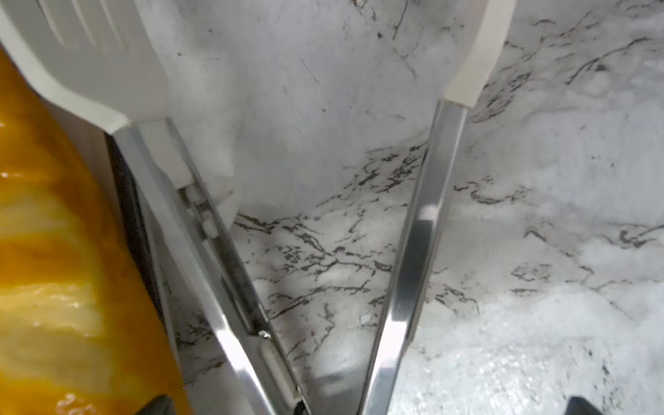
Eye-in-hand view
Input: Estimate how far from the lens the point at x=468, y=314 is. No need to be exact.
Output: 0.14 meters
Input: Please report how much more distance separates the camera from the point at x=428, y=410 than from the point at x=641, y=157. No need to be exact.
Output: 0.02 meters
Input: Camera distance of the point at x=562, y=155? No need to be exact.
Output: 0.13 meters
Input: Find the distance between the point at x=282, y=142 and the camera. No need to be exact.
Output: 0.14 meters
